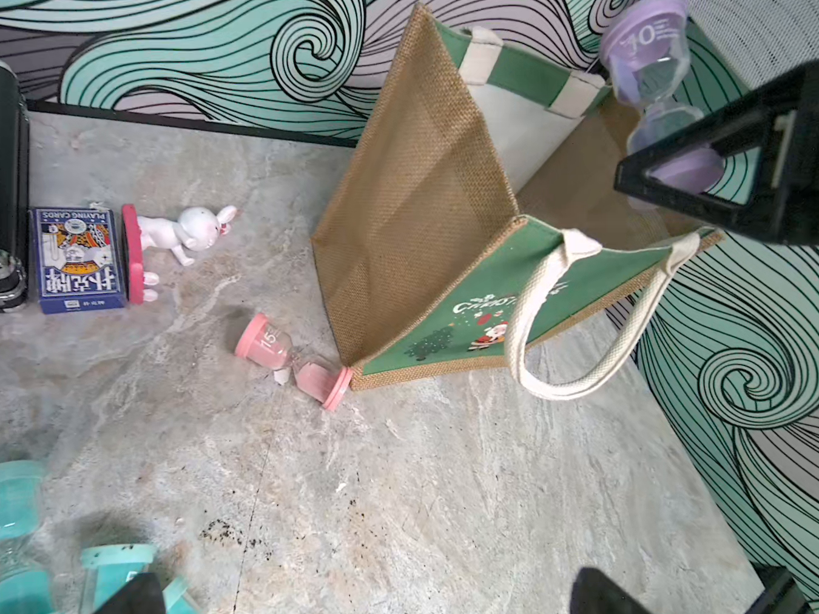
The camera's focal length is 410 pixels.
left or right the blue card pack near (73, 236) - left
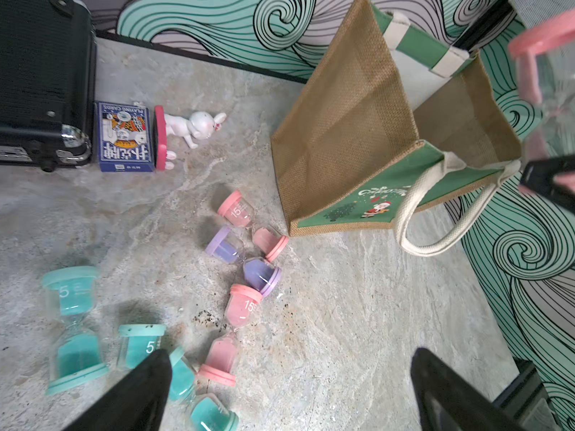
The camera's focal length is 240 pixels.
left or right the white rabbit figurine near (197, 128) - left
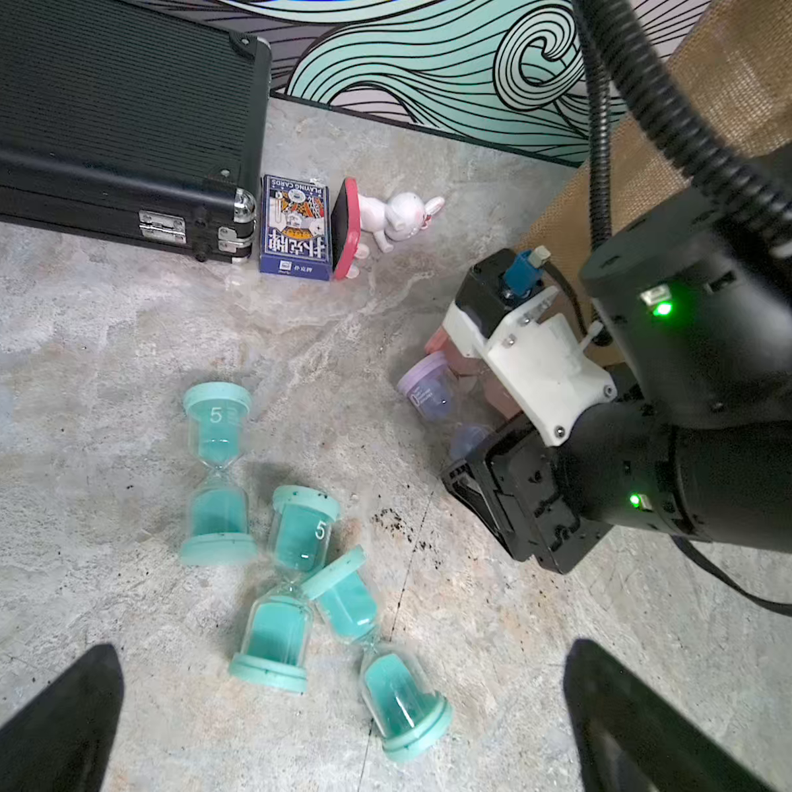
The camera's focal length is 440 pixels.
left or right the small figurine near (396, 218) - right
